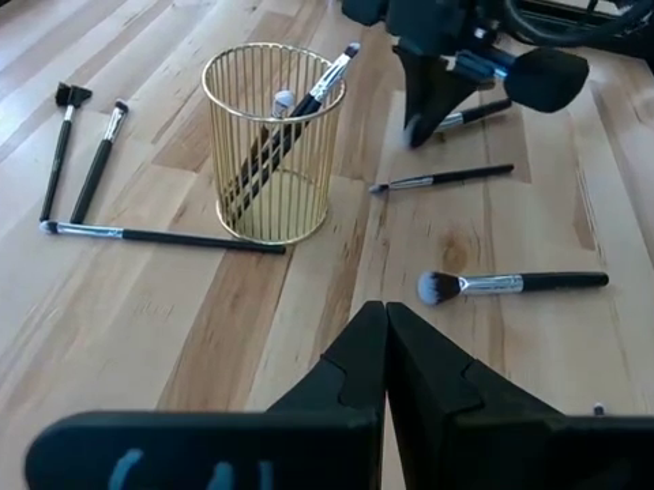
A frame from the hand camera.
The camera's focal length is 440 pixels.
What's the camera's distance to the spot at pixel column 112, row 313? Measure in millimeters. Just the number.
255
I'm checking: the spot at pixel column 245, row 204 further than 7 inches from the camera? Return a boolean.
True
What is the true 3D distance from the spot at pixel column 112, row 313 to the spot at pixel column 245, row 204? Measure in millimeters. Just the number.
98
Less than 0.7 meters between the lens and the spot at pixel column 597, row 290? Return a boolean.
True
